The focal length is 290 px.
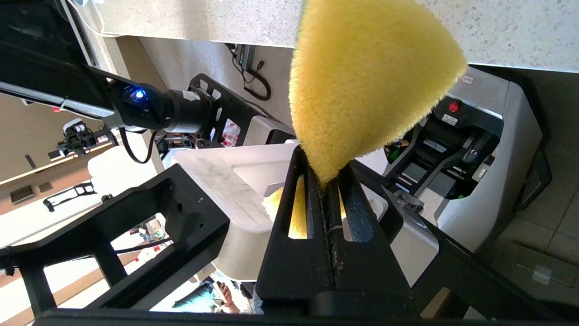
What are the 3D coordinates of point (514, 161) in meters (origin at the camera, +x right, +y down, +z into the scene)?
(0.609, -0.002, 0.788)

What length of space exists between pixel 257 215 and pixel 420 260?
0.766 ft

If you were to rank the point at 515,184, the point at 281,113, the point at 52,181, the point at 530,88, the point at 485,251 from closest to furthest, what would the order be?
the point at 530,88, the point at 515,184, the point at 485,251, the point at 281,113, the point at 52,181

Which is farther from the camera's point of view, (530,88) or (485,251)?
(485,251)

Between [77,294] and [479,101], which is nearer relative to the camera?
[479,101]

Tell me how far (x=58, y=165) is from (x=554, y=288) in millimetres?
3456

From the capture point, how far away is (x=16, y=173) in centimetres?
239.5

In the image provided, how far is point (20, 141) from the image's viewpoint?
2.351m

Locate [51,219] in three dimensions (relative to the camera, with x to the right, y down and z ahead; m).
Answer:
(-2.132, 0.505, 2.582)

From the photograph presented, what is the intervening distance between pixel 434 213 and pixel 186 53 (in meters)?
2.172

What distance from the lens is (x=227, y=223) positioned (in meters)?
0.239

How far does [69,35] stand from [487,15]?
4.714 ft

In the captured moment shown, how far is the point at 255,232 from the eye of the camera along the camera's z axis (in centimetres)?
23.7

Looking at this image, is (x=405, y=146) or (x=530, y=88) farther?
(x=405, y=146)

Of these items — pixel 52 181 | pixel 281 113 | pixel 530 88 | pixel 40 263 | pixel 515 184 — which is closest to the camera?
pixel 40 263

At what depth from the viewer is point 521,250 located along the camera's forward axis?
1.050m

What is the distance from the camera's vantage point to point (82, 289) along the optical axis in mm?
2964

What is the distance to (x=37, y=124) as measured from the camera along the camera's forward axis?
2.399 m

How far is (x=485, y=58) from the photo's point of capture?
0.767 ft

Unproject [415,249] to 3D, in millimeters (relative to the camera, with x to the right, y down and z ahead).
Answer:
(157, 109, 368)

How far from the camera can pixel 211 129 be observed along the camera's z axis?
617mm

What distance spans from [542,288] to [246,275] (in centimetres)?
111.1

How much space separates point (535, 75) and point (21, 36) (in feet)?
5.506
